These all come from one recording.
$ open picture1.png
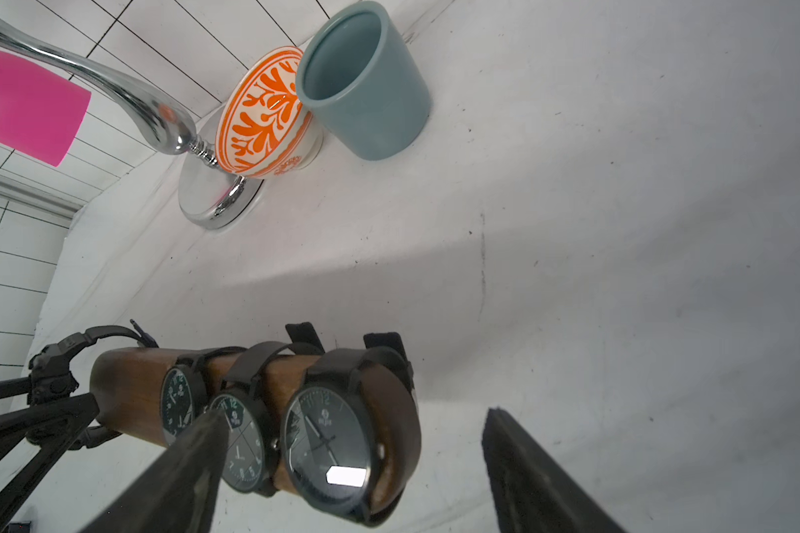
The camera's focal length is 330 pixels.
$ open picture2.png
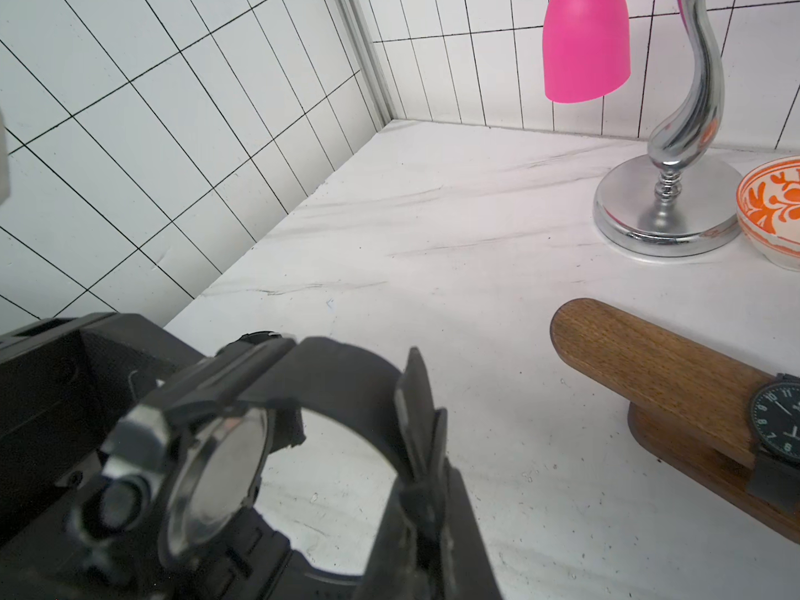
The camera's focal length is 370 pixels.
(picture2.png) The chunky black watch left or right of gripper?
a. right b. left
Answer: a
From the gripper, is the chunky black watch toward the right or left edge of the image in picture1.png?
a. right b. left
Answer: b
